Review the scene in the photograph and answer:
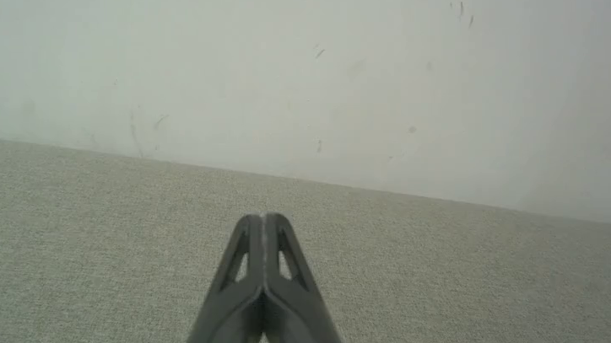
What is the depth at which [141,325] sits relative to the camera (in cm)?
24.2

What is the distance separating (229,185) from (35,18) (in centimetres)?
33.5

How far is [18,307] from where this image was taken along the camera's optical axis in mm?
239

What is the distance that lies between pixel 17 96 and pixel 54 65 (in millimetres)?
75

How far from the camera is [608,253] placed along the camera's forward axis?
0.435 metres

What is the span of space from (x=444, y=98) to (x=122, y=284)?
478 millimetres

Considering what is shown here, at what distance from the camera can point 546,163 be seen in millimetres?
650

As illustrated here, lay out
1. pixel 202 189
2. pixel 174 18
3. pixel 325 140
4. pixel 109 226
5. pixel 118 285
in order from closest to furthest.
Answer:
1. pixel 118 285
2. pixel 109 226
3. pixel 202 189
4. pixel 174 18
5. pixel 325 140

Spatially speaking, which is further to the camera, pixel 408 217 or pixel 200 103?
pixel 200 103

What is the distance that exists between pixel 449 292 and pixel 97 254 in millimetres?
263

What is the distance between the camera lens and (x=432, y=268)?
0.347 meters

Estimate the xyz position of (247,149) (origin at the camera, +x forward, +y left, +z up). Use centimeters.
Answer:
(59.9, 8.5, 3.1)

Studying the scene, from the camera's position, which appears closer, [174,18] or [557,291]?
[557,291]

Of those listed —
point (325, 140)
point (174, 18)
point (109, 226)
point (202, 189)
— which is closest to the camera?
point (109, 226)

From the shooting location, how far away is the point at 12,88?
1.717ft

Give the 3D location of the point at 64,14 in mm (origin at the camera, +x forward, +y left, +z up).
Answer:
(484, 297, 194)

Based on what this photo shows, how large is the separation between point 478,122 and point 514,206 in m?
0.170

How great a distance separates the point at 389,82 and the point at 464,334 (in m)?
0.365

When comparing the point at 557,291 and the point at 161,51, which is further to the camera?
the point at 161,51

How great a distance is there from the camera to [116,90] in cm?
53.9

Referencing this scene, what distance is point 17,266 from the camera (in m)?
0.266

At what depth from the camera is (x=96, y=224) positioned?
320 mm

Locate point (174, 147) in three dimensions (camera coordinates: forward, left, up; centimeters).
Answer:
(58.7, 19.0, 3.5)
